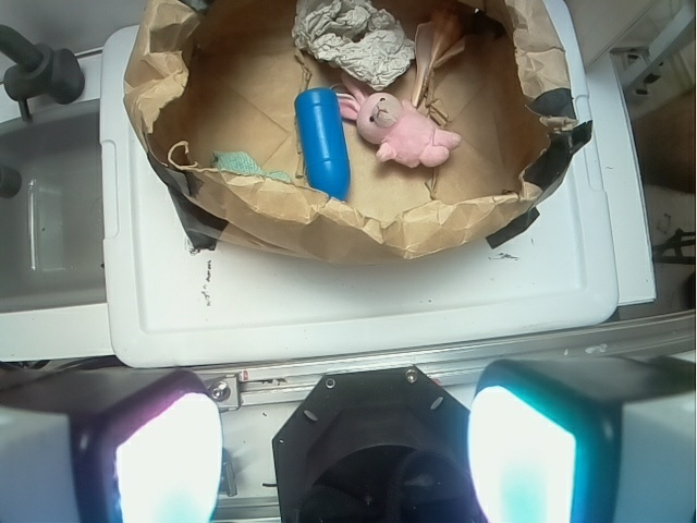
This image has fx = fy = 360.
### What is the distance between the camera and the paper basket near x=361, y=235? I need it in millimetres.
It's 173 mm away.

### Range to the brown paper wall near x=327, y=217? I need it in millimetres.
That's 169 mm.

### camera to the point at x=284, y=259 distance pls
I need it in millimetres.
I'd say 287 mm.

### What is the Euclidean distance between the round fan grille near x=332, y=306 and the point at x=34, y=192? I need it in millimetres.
I don't see a round fan grille.

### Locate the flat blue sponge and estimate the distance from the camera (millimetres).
No flat blue sponge in view, so I can't say.

